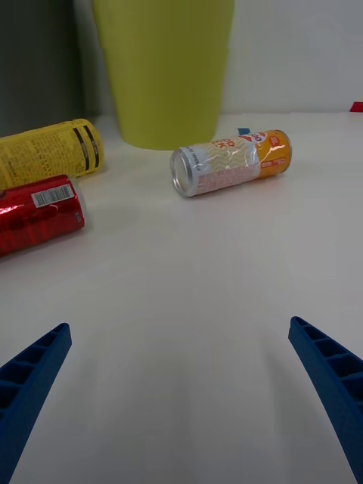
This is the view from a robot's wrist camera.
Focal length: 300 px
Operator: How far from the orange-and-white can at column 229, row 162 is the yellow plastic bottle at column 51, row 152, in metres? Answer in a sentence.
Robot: Taking depth into account, the yellow plastic bottle at column 51, row 152 and the orange-and-white can at column 229, row 162 are 0.193 metres apart.
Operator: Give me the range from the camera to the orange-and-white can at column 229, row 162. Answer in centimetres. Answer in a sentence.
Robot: The distance between the lens and the orange-and-white can at column 229, row 162 is 31.2 centimetres.
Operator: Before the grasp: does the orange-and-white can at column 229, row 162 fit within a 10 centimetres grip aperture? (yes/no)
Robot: yes
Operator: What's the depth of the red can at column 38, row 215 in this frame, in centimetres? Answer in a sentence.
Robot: From the viewpoint of this photo, the red can at column 38, row 215 is 24.7 centimetres away.
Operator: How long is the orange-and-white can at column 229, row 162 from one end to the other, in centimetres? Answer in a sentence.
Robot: The estimated length of the orange-and-white can at column 229, row 162 is 13.9 centimetres.
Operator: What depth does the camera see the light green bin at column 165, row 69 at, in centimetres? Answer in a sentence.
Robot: The distance from the camera to the light green bin at column 165, row 69 is 36.0 centimetres.
